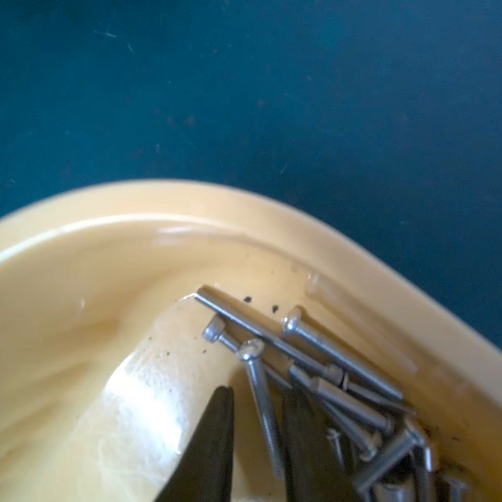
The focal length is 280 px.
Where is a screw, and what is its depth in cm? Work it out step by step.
Pixel: (354, 363)
Edges: (286, 316), (387, 396)
Span in the image = √((387 - 286)² + (396 - 316)²) = 129 px
Physical span ≈ 3.9 cm
Depth = focal length × physical span / span in the image = 280 × 3.9 / 129 = 8.5 cm
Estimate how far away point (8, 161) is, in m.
0.11
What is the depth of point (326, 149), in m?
0.11
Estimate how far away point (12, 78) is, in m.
0.12
